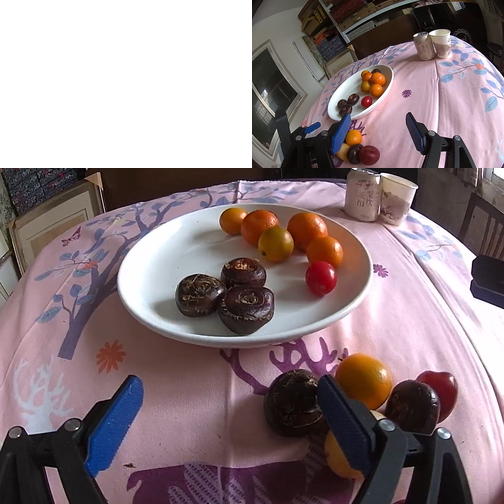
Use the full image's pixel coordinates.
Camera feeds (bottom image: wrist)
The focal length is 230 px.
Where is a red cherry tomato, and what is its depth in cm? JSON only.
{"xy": [320, 278], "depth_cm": 18.4}
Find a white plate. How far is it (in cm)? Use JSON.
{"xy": [165, 309], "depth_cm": 20.1}
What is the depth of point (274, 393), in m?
0.12
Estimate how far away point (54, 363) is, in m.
0.18
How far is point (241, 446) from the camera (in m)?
0.12
